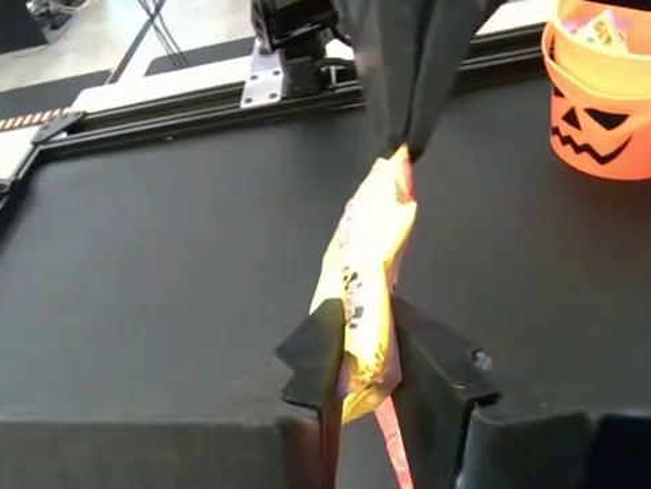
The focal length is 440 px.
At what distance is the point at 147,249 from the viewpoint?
431 millimetres

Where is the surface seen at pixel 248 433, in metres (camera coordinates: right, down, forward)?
(-0.006, 0.015, 0.034)

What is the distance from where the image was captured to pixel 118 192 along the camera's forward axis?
504 millimetres

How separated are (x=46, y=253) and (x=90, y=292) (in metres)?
0.096

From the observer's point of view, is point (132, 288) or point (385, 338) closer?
point (385, 338)

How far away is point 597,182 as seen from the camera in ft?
1.227

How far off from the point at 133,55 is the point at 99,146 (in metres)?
2.961

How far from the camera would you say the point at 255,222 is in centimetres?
42.4

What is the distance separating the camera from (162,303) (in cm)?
38.2

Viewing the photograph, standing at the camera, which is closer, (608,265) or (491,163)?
(608,265)

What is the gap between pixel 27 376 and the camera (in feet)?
1.180

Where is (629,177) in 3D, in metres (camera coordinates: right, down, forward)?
(0.255, -0.056, 0.367)

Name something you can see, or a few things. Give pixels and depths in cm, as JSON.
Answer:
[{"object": "yellow candy packet", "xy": [362, 291], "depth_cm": 9.5}]

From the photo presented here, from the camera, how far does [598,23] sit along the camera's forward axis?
36.9 cm

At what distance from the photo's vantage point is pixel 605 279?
0.314 m

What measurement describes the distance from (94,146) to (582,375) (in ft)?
1.931

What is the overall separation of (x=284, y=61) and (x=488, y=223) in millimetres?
302

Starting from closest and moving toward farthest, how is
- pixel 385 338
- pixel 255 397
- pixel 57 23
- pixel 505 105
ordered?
pixel 255 397 → pixel 385 338 → pixel 505 105 → pixel 57 23
